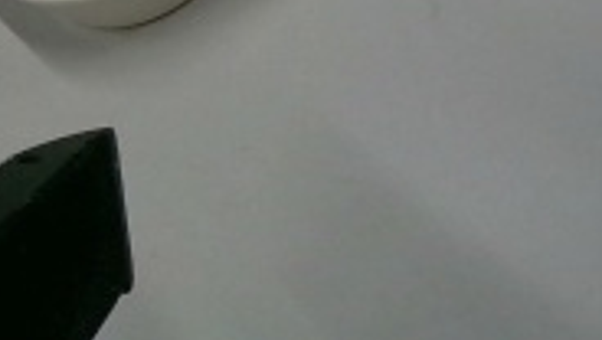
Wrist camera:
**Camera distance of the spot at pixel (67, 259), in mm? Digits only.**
81

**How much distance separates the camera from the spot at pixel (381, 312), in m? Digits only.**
0.123

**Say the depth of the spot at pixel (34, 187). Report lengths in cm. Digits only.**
7.7

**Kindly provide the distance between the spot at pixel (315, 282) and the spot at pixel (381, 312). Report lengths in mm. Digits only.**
13

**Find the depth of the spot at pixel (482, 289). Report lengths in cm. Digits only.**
12.0

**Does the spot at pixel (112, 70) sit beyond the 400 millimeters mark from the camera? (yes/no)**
No

